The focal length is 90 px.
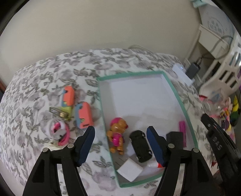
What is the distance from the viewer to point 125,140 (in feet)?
0.693

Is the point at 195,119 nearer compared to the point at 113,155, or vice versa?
the point at 113,155

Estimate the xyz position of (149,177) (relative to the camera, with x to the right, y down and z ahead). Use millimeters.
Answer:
(69, 171, 156)

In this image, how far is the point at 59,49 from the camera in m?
0.390

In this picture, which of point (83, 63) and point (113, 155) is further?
point (83, 63)

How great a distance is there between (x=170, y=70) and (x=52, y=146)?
1.621ft

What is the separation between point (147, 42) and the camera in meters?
0.403

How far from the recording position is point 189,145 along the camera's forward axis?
0.200 meters

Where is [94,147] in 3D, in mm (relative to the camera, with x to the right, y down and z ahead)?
(-61, 106, 202)

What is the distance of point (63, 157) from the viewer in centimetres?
5.5

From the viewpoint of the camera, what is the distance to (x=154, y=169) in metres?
0.175

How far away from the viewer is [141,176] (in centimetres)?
16.7

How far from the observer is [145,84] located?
0.296 metres

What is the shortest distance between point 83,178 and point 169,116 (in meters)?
0.289

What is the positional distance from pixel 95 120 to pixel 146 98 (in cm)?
15.9

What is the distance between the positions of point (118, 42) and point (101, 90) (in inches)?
12.45

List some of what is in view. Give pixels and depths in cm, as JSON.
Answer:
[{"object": "flowered bedspread", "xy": [45, 75], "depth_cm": 31.7}]

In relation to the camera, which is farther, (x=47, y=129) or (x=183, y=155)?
(x=47, y=129)
